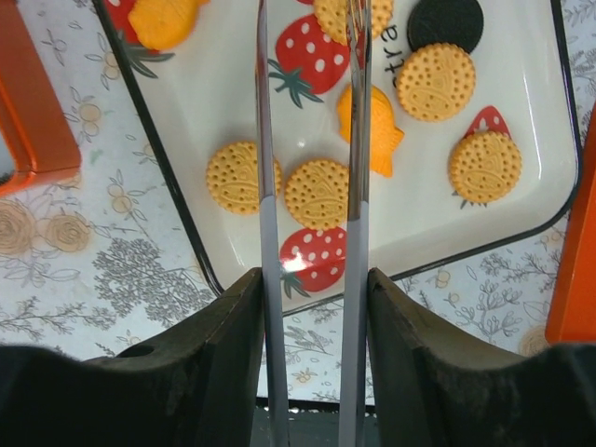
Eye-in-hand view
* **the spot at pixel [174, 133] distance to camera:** 10.4 inches
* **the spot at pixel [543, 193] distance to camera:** 11.0 inches
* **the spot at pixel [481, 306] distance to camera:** 11.9 inches
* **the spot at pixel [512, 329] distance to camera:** 12.1 inches
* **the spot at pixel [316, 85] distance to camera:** 10.2 inches
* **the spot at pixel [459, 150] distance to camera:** 10.4 inches
